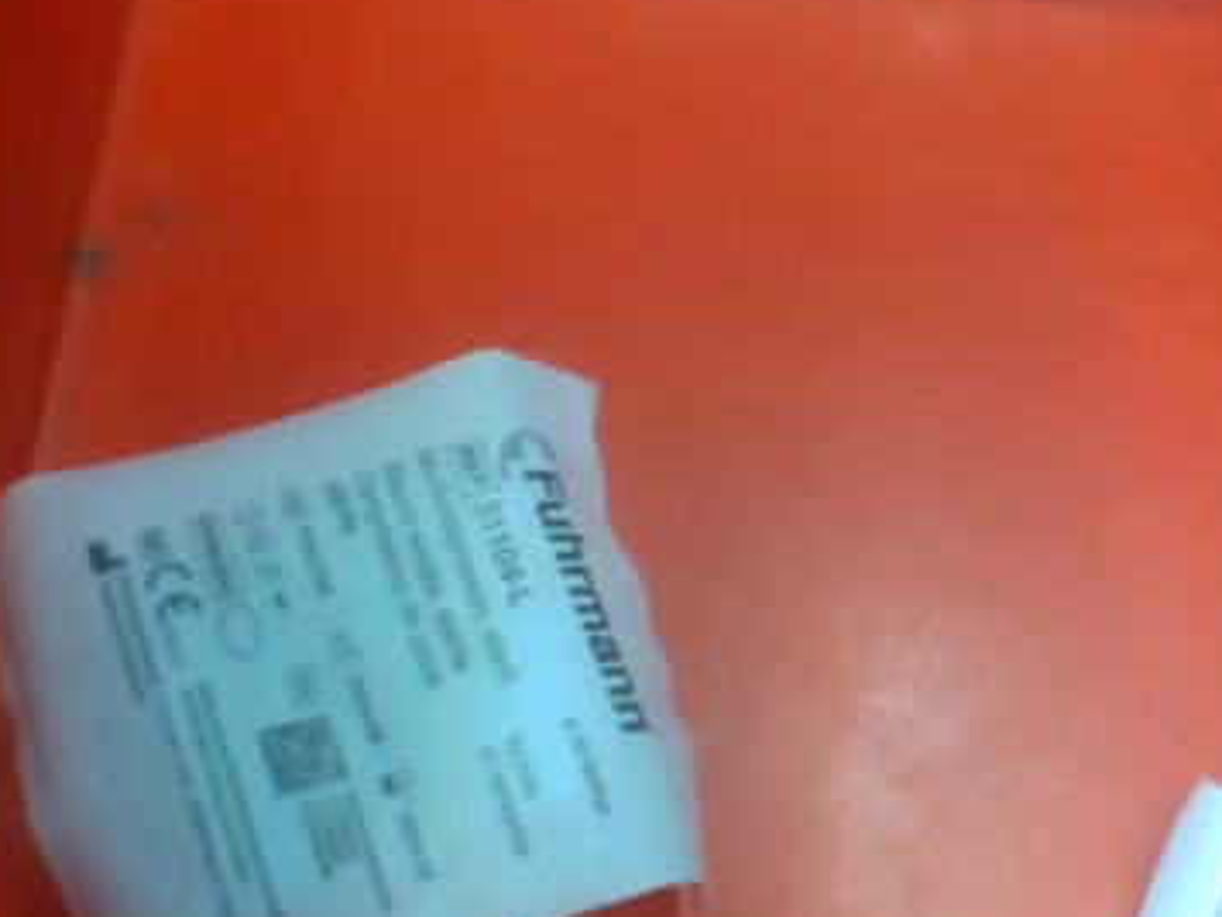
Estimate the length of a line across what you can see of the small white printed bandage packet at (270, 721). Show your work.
True size ≈ 7.4 cm
Edge pixels: (26, 789), (648, 618)
Apparent size = sqrt((648 - 26)^2 + (789 - 618)^2) = 645 px
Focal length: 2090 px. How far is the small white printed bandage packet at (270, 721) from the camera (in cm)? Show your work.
Depth = focal length * true size / apparent size = 2090 * 7.4 / 645 = 24.0 cm
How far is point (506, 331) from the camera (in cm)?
29.4
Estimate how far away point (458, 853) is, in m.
0.230
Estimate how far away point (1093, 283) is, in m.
0.301
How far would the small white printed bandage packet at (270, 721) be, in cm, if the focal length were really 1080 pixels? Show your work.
Depth = focal length * true size / apparent size = 1080 * 7.4 / 645 = 12.4 cm
